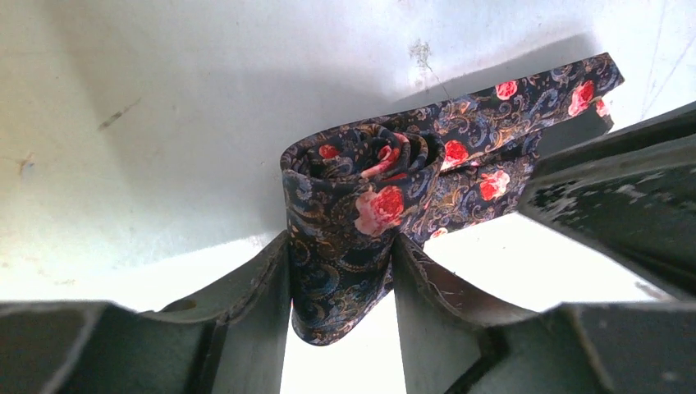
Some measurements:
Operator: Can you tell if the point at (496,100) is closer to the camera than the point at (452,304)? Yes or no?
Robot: no
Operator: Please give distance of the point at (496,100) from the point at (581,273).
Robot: 7.4 inches
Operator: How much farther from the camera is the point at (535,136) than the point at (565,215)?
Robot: 3.5 inches
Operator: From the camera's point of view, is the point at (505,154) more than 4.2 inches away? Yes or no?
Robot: yes
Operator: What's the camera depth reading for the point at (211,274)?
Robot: 6.0 inches
